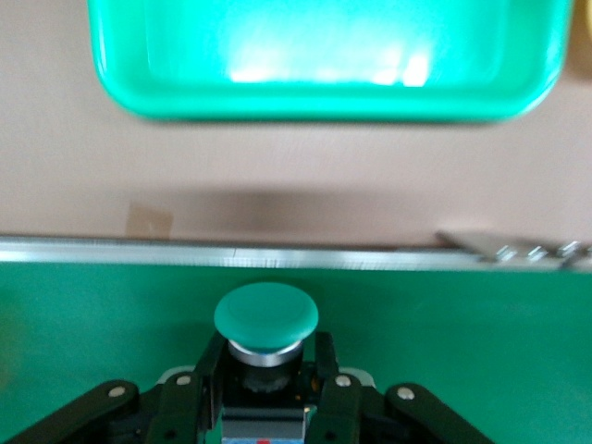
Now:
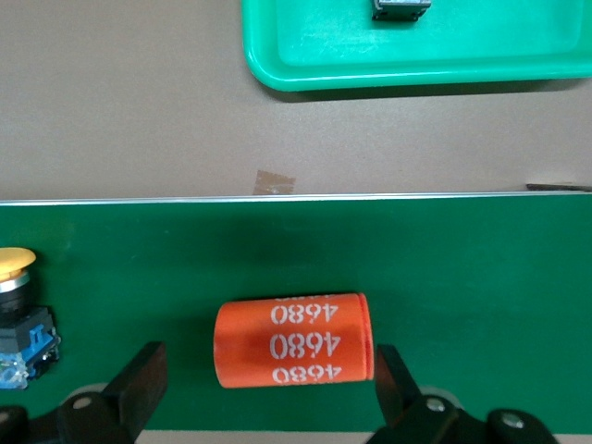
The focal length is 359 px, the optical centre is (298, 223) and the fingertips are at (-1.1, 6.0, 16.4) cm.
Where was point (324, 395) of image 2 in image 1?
out of view
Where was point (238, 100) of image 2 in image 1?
[102, 121]
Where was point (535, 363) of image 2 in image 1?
out of view
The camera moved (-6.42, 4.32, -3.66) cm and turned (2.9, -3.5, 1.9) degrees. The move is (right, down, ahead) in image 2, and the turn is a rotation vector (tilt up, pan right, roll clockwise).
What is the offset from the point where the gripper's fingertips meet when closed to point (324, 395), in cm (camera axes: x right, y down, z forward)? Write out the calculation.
Match in image 1: out of view, so can't triangulate
Estimated depth ≈ 22.2 cm
Right of the camera = (x − centre x) × depth / focal length = (324 − 298) × 22.2 / 359 = 1.6 cm
Down from the camera = (y − centre y) × depth / focal length = (395 − 223) × 22.2 / 359 = 10.6 cm
From the fingertips = (right, down, depth) − fingertips = (1.6, 10.6, 22.2) − (-1.1, 6.0, 16.4) = (2.7, 4.6, 5.8) cm
Between the fingers? no
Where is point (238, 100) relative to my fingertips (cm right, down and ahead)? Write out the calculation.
Match in image 1: (102, 121)
Lens distortion: small
Without the rotation = (102, 121) rotated by (-2.9, 3.5, -1.9) degrees = (129, 149)
Shift in x = 129 − 238 = -109 px
Pixels from centre = 129 − 298 = -169 px
Depth = (focal length × move right − pixels from centre × move ahead) / shift = (359 × (-6.42) − (-169) × (-3.66)) / (-109) = (-2304.78 − 618.54) / (-109) = -2923.32 / (-109) = 26.8 cm
Right of the camera = (x − centre x) × depth / focal length = (238 − 298) × 26.8 / 359 = -4.5 cm
Down from the camera = (y − centre y) × depth / focal length = (100 − 223) × 26.8 / 359 = -9.2 cm
From the fingertips = (right, down, depth) − fingertips = (-4.5, -9.2, 26.8) − (-1.1, 6.0, 16.4) = (-3.4, -15.2, 10.4) cm
Between the fingers? no
